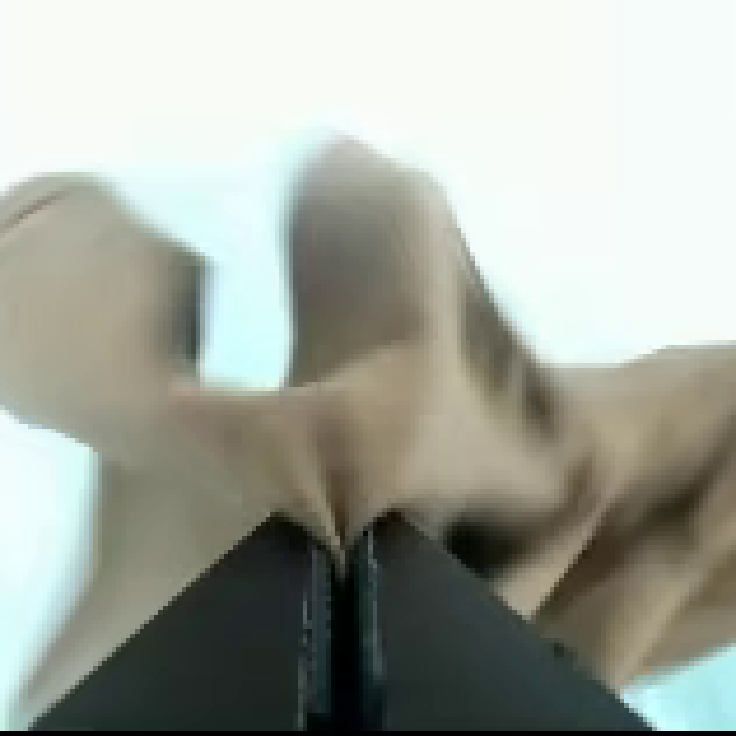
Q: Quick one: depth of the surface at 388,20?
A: 0.651 m
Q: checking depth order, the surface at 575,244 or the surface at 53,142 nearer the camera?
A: The surface at 53,142
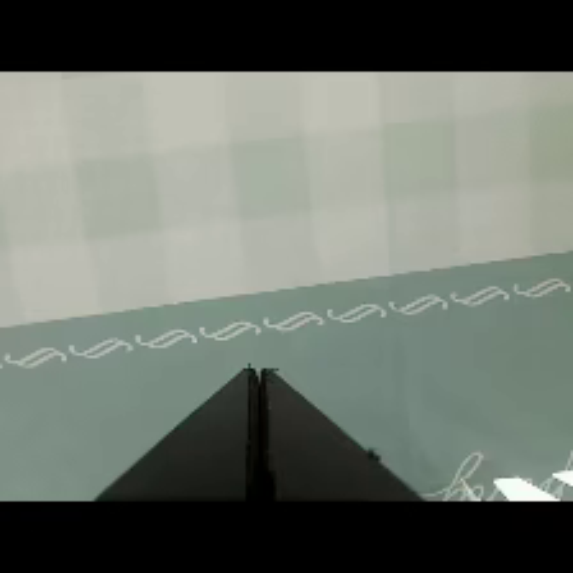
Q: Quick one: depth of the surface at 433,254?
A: 0.334 m
